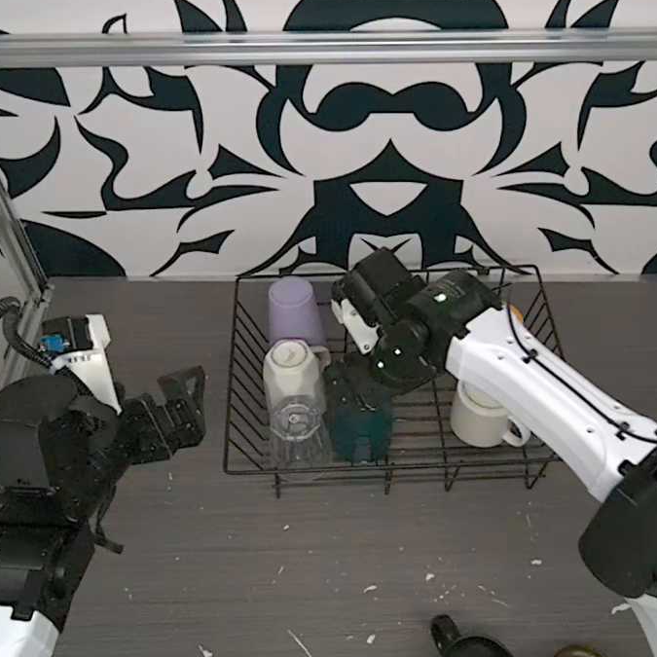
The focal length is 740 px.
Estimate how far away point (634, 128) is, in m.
1.073
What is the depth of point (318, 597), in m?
0.913
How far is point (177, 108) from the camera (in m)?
1.033
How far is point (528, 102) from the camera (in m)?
1.040
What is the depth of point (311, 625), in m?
0.879
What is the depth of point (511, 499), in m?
0.982
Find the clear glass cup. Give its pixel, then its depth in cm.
(298, 441), 92.2 cm
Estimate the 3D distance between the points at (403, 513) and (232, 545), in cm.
22.4
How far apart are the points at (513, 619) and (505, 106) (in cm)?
68.7
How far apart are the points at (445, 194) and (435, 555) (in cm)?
55.5
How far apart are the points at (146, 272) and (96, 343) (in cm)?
67.2
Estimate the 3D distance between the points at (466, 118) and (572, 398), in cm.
60.5
